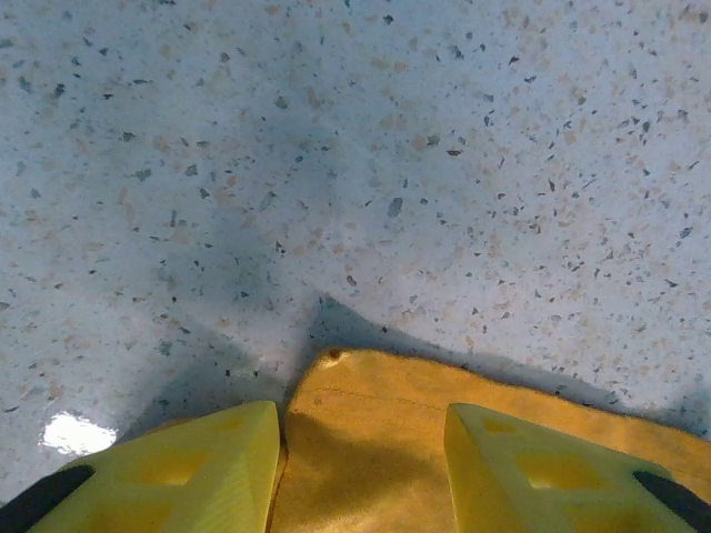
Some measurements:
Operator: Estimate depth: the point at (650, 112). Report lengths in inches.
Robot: Approximately 4.8 inches.
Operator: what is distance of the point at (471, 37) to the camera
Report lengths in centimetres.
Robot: Around 10.9 centimetres.
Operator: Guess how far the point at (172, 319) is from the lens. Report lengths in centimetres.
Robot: Close to 10.9 centimetres.
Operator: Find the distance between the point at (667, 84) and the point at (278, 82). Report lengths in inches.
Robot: Estimated: 4.3 inches.
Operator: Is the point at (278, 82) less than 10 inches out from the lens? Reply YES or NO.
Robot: YES
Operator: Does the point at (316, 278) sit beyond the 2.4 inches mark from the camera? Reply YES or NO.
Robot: YES
